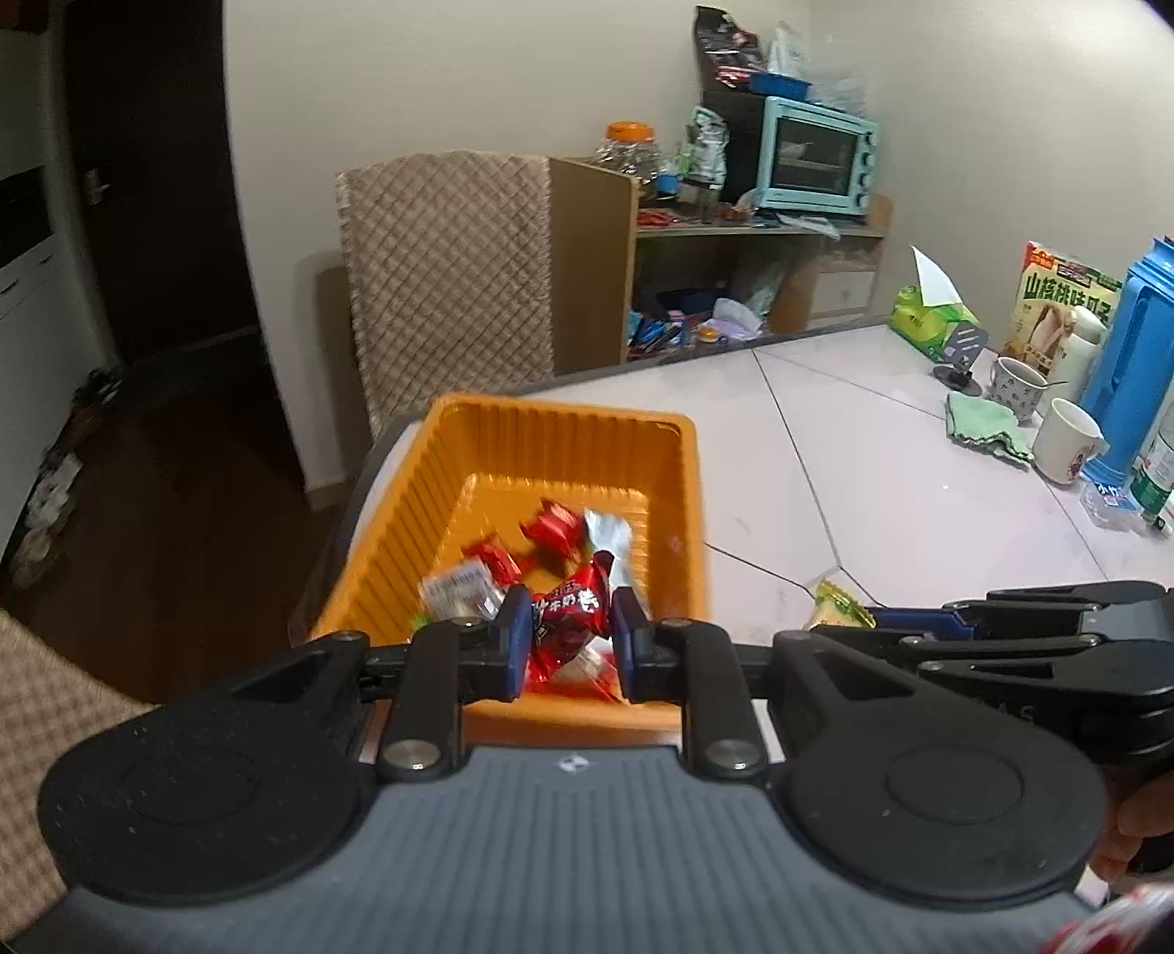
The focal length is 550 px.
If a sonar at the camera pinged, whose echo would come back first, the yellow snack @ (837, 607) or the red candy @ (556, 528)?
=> the yellow snack
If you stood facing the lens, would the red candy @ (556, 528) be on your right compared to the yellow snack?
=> yes
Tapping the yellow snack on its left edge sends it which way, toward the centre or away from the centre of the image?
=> away from the centre
